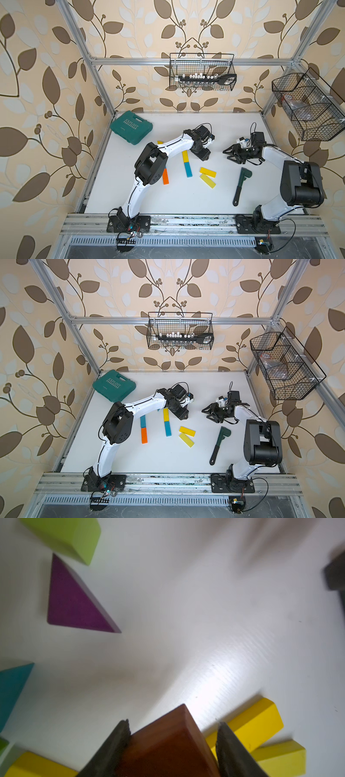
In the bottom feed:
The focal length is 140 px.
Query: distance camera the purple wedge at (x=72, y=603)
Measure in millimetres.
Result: 94 millimetres
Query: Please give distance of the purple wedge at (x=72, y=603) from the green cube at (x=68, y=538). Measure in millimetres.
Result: 37 millimetres
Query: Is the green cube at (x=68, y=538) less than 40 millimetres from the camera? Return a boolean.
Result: false
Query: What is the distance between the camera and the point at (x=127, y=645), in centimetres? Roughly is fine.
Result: 13 centimetres
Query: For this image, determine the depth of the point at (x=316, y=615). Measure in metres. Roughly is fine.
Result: 0.16 metres
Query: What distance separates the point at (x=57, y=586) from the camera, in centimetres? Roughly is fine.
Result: 9 centimetres
